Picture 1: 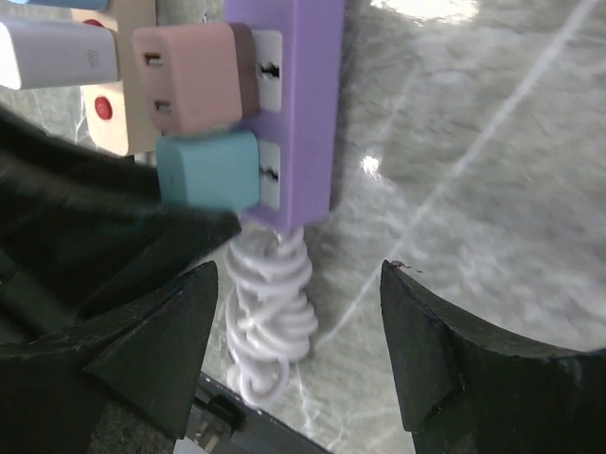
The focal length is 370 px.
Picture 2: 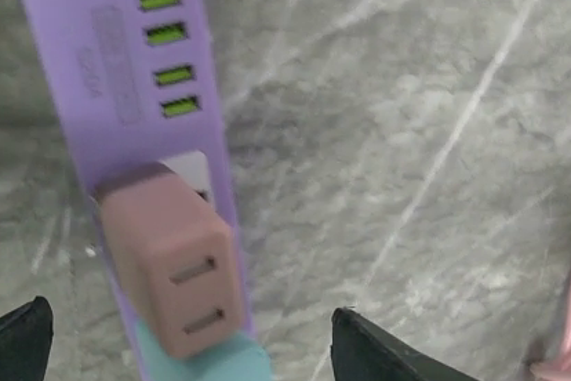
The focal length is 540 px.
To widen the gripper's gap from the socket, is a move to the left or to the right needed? right
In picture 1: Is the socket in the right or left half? left
